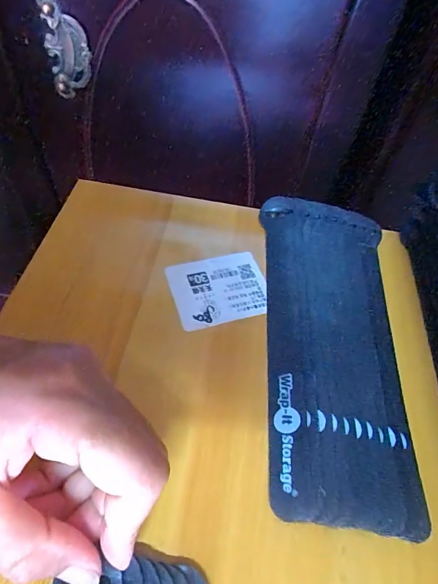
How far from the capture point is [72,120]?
39.9 cm

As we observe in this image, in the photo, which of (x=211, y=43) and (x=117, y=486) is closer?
(x=117, y=486)

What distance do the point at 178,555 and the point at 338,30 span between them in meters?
0.476

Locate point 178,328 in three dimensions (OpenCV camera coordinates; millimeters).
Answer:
(-23, 21, 225)

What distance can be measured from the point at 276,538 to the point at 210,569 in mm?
30

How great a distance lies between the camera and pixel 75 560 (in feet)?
0.449

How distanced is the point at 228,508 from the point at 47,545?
75mm

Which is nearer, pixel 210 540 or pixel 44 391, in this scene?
pixel 44 391

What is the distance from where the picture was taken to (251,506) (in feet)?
0.565

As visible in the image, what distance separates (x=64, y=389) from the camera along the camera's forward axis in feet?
0.409

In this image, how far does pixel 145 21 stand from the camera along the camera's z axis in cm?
34.5

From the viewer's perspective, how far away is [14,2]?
1.063ft

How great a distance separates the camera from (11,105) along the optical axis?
38.9 centimetres

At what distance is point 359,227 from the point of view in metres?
0.284

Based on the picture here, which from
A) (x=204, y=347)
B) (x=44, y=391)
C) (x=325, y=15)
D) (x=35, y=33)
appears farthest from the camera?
(x=325, y=15)

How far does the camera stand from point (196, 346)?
218 mm

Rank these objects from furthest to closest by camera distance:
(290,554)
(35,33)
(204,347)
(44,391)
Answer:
(35,33) > (204,347) > (290,554) > (44,391)

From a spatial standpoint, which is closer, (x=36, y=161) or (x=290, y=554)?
(x=290, y=554)

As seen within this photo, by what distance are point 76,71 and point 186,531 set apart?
1.271ft

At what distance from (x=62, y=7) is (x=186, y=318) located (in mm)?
291

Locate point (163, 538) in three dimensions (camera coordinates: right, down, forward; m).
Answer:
(-0.023, 0.104, 0.165)

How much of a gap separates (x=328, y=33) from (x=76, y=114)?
27.6 centimetres

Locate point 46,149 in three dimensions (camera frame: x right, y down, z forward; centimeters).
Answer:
(-18.4, -15.2, 41.8)
